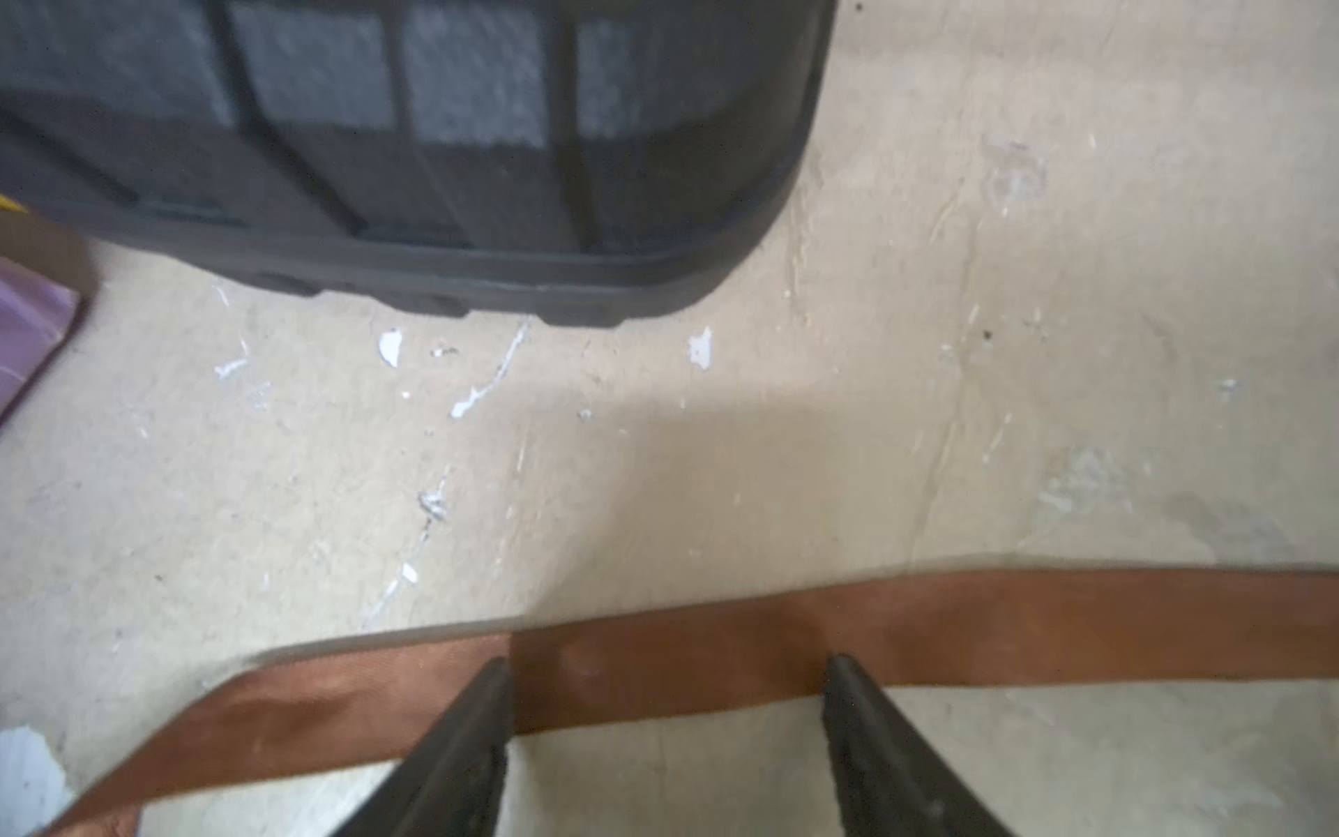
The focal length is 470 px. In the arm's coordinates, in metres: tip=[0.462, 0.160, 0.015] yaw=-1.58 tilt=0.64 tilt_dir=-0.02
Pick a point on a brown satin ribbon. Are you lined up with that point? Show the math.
Brown satin ribbon: pixel (1006, 626)
Where the gripper would land if lowered straight down: (669, 679)
Offset right in the image ≈ 0.071 m
Offset up in the image ≈ 0.011 m
Image right, in the arm's axes = (cos(yaw), sin(yaw)) = (cos(-1.58), sin(-1.58)) = (-0.009, -1.000)
Image up, in the arm's axes = (-sin(yaw), cos(yaw)) = (1.000, -0.009)
Move = offset right · image right + offset up · image up = 0.071 · (-0.009, -1.000) + 0.011 · (1.000, -0.009) = (0.010, -0.071) m
Target = tip + move = (0.462, 0.160) + (0.010, -0.071) = (0.472, 0.089) m
Distance to move = √(0.010² + (-0.071)²) = 0.072 m
Lined up (within 0.02 m)? 0.072 ≥ 0.02, so no
